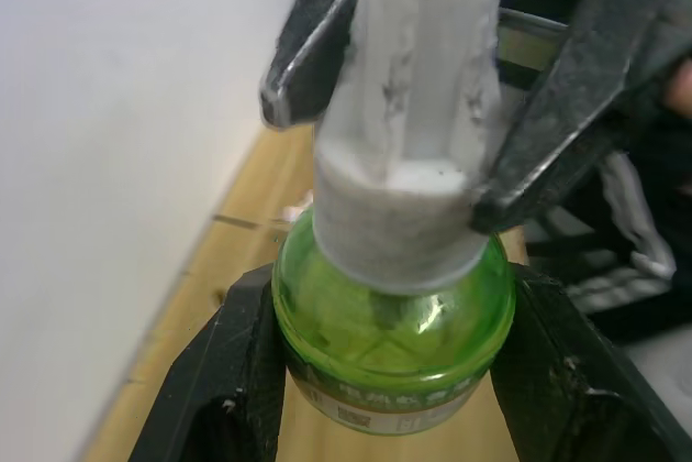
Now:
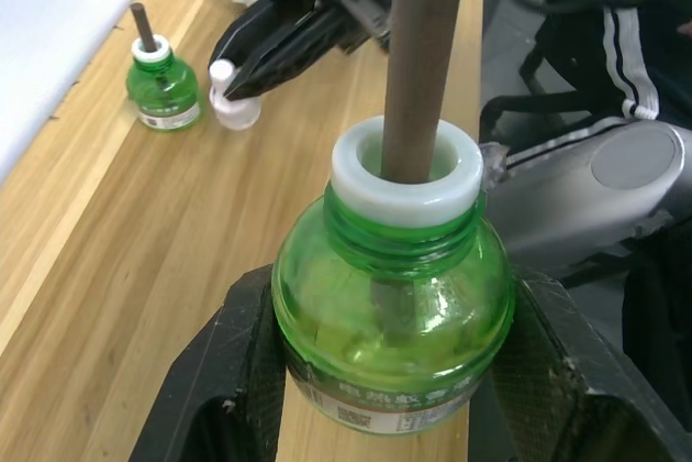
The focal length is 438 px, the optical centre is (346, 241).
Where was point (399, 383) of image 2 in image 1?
moved
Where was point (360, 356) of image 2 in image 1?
moved
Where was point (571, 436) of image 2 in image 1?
on the gripper
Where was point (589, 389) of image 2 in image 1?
on the gripper
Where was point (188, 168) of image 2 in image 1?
hidden
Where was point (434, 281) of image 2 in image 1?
moved
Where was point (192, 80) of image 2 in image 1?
hidden
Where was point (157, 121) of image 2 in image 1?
hidden
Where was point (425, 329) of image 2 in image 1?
moved
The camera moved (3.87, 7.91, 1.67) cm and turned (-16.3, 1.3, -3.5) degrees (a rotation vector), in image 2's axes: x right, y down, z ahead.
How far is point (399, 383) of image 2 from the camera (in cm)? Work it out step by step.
In image 1: it moved, so can't triangulate
Depth by eye ≈ 6.7 cm
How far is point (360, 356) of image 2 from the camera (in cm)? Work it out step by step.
In image 1: it moved, so can't triangulate
Depth by eye ≈ 6.7 cm
